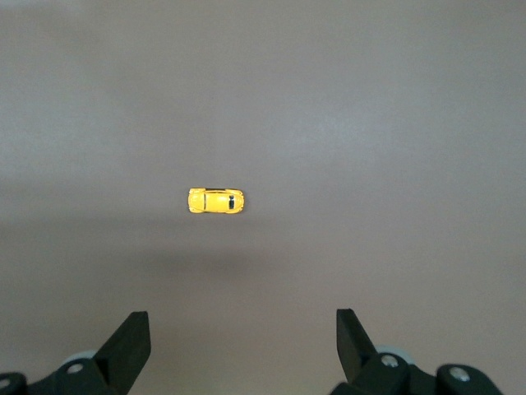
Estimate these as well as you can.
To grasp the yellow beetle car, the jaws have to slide left.
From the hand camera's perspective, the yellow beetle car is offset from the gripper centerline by 1.0cm up.
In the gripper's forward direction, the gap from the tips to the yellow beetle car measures 41.7cm.
